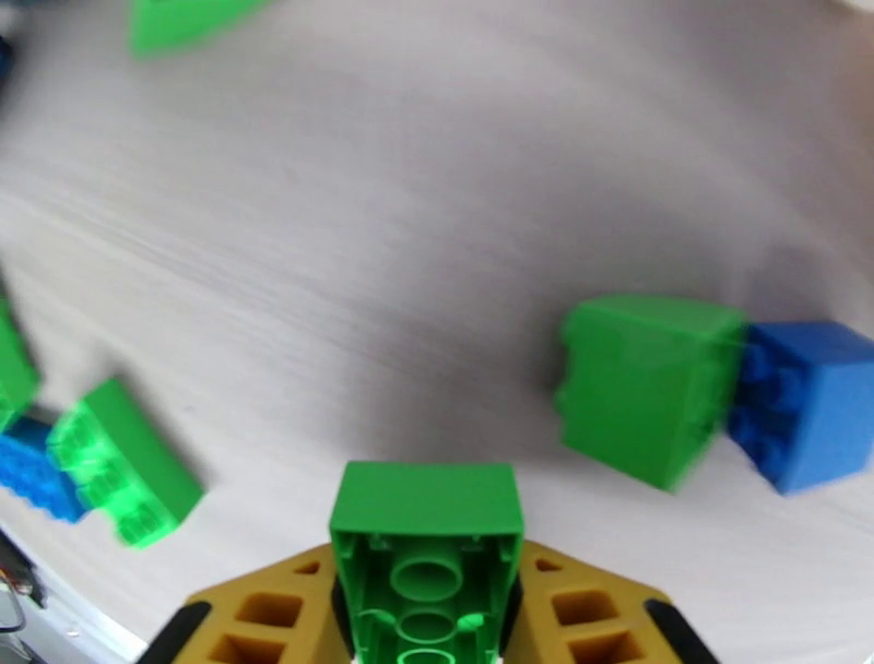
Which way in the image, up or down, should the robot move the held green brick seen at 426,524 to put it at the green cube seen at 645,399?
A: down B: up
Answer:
B
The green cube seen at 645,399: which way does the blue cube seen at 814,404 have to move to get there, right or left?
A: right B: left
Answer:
B
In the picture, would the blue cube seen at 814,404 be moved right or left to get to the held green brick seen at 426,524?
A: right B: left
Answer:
B
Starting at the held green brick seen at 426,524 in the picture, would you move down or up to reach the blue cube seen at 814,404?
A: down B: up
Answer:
B
